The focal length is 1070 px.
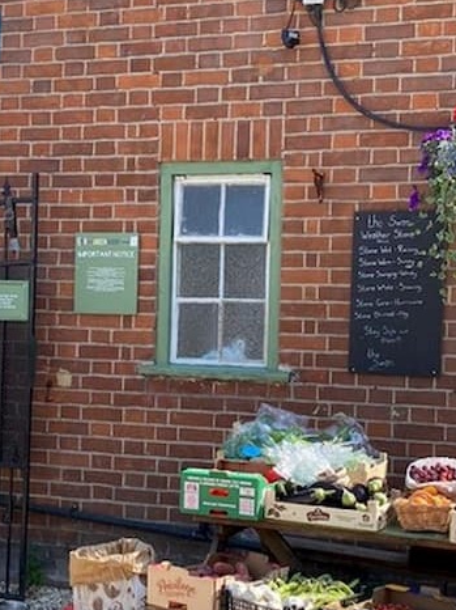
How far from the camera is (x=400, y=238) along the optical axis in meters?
6.56

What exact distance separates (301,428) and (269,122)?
2031 mm

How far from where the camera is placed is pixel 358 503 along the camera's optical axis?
5.12 metres

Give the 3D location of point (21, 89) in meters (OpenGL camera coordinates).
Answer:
(-1.46, 1.52, -7.61)

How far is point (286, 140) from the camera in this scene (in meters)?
6.90

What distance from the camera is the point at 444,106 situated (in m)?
6.56

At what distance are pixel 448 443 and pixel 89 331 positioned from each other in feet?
8.28

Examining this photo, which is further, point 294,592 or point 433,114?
point 433,114

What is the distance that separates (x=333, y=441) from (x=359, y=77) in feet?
7.80

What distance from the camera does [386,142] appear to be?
6.67 m

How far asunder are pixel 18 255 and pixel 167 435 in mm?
1659

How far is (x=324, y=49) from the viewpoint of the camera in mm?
6835

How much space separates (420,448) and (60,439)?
2.48 meters

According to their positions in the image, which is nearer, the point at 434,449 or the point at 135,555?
the point at 135,555

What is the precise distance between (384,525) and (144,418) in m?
2.45

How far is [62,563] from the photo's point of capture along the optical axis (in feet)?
24.2

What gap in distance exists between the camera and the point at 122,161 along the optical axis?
731 cm

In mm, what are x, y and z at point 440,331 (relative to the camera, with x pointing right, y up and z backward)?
(1281, -162, -6462)

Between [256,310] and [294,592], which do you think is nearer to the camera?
[294,592]

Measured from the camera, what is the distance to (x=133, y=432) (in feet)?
23.6

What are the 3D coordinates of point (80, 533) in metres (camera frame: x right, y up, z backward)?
(-1.02, -1.57, -7.34)
